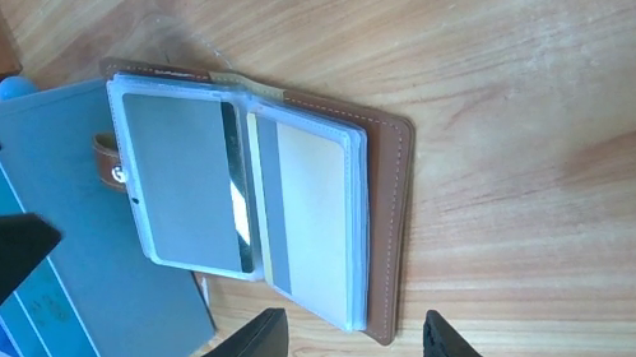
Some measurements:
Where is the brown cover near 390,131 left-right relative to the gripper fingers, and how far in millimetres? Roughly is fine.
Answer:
12 to the right
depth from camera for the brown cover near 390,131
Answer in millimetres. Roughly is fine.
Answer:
197
